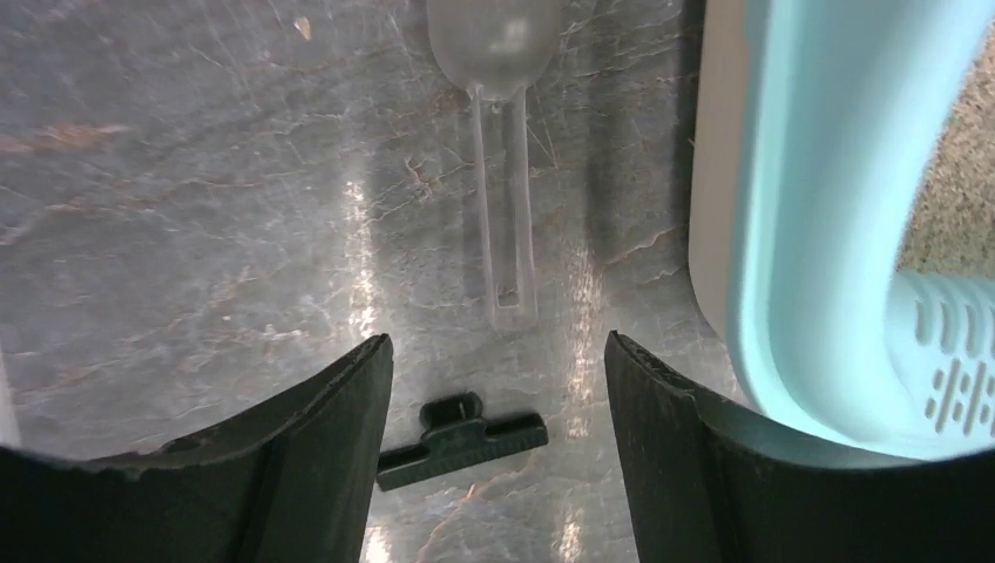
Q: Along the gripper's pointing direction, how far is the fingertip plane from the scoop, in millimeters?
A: Around 145 mm
